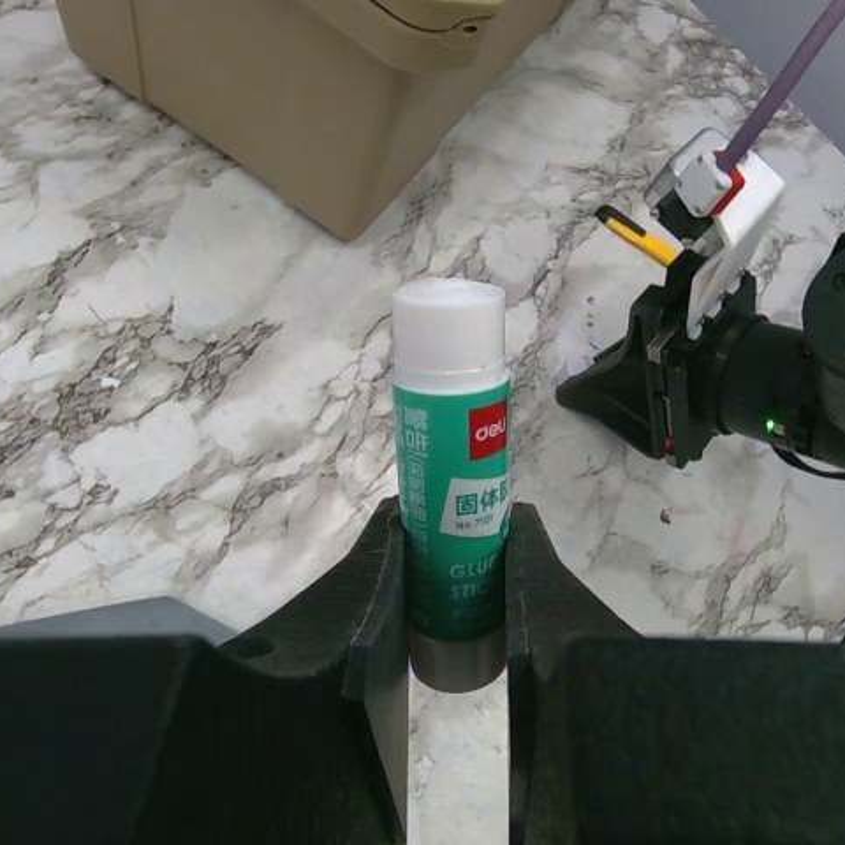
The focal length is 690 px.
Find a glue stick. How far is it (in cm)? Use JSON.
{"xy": [449, 321], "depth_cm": 10.1}
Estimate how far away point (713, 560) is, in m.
0.432
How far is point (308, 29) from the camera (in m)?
0.296
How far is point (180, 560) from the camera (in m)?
0.325
